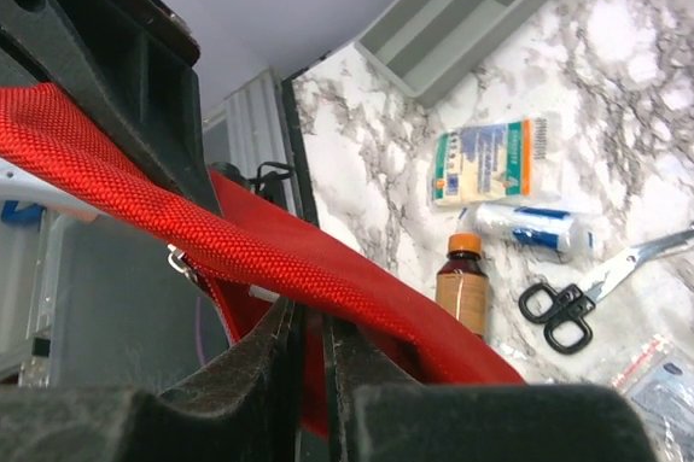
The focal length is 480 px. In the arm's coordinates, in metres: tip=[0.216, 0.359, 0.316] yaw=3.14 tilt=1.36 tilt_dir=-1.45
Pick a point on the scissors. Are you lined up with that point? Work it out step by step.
Scissors: pixel (575, 302)
Going straight down, the gripper lands at: (312, 304)
Offset right in the picture ≈ 0.064 m
Offset up in the picture ≈ 0.074 m
Picture right, in the arm's axes = (cos(yaw), sin(yaw)) = (cos(3.14), sin(3.14)) = (-1.000, 0.002)
Picture up, in the arm's axes = (-sin(yaw), cos(yaw)) = (-0.002, -1.000)
Move = offset right × picture right + offset up × picture up = 0.064 × (-1.000, 0.002) + 0.074 × (-0.002, -1.000) = (-0.064, -0.074) m
Target = tip + move = (0.216, 0.359) + (-0.064, -0.074) = (0.152, 0.285) m
Length of the move = √((-0.064)² + (-0.074)²) = 0.098 m
Lined up (within 0.02 m)? 0.098 ≥ 0.02, so no
